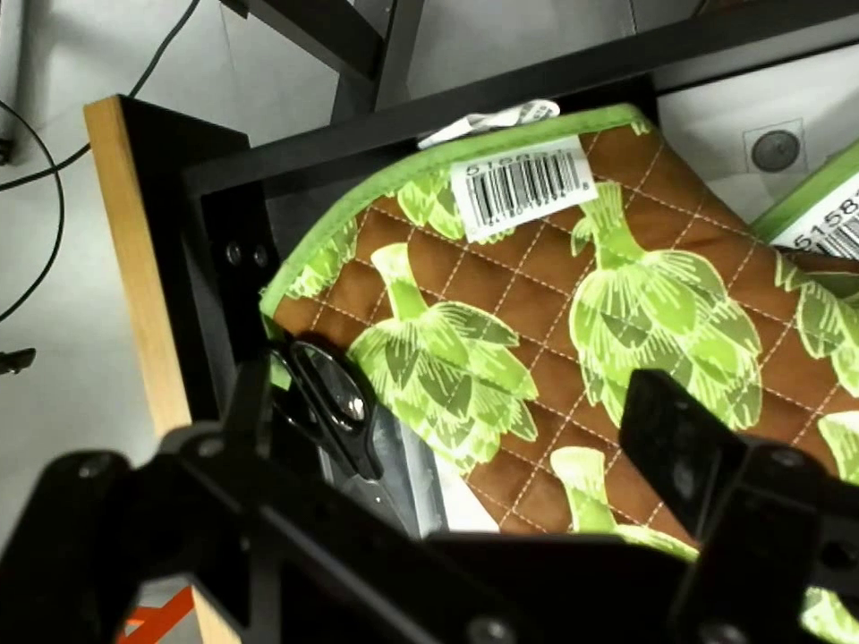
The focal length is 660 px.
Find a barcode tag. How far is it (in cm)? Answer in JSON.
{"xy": [519, 184], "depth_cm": 24.2}
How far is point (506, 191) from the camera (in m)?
0.245
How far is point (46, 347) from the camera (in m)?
1.320
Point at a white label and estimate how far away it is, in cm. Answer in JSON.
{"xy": [534, 110], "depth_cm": 24.0}
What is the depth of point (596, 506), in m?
0.258
